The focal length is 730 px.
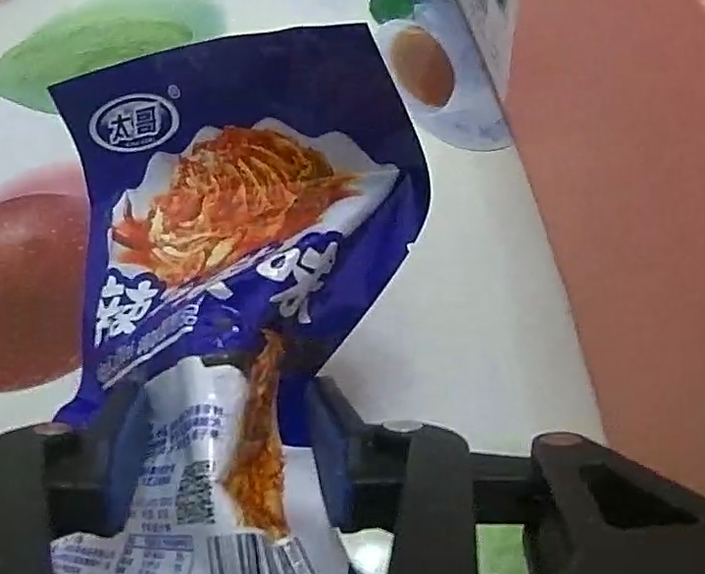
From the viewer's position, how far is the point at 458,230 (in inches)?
9.76

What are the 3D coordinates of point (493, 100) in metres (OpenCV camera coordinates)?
(0.059, -0.074, 0.287)

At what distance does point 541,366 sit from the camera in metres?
0.218

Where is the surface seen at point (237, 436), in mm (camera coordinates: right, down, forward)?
(-20, 27, 129)

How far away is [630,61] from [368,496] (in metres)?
0.124

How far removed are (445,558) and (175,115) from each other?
13.5 cm

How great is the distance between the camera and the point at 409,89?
28.8cm

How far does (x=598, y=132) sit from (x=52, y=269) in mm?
180

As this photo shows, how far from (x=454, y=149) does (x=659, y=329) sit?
0.128m

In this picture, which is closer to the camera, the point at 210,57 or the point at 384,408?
the point at 210,57

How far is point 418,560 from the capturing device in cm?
6.8

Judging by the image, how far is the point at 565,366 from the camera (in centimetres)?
21.8

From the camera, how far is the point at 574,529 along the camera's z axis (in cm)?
7.4

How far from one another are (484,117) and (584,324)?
0.104m

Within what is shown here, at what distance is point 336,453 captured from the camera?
10.4cm

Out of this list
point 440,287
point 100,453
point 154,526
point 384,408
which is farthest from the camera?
point 440,287

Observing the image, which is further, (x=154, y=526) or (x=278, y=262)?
(x=278, y=262)

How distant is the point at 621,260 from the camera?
184mm

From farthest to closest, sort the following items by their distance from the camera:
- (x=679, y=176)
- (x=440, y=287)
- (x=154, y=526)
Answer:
(x=440, y=287) → (x=679, y=176) → (x=154, y=526)

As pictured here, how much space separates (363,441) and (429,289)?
0.136 metres

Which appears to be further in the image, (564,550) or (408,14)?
(408,14)

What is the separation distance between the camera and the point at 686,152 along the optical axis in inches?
5.61

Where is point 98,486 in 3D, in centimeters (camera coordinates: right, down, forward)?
(-3.1, 2.6, 8.6)
